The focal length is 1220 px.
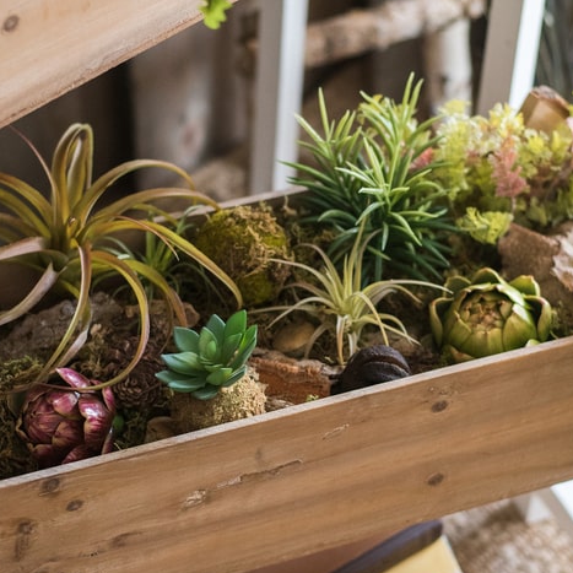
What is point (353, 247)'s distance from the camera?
125 centimetres

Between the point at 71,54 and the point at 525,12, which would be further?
the point at 525,12

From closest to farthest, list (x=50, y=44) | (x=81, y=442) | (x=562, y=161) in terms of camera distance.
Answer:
(x=50, y=44)
(x=81, y=442)
(x=562, y=161)

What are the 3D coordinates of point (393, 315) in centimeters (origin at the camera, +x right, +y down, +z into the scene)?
(11, 3, 125)

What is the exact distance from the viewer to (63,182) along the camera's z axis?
1187mm

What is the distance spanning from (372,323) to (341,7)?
1133 millimetres

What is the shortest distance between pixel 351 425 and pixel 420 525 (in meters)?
0.40

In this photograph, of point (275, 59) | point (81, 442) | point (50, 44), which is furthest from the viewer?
point (275, 59)

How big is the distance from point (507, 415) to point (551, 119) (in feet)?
1.21

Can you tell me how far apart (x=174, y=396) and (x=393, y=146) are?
37 centimetres

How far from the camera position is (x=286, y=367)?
1.16 meters

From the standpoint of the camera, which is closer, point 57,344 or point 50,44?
point 50,44

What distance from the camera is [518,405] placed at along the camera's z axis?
1.20m

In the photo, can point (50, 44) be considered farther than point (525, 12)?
No

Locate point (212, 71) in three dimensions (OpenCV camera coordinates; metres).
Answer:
(-0.14, -0.40, 2.28)

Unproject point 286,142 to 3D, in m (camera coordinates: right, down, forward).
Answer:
(0.00, -0.23, 1.97)

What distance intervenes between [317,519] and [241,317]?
231 mm

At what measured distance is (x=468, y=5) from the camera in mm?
2081

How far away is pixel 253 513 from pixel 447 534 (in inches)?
28.0

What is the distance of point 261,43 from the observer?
1.89m

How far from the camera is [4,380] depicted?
3.75ft

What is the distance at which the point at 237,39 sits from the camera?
226 centimetres

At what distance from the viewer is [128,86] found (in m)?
2.11
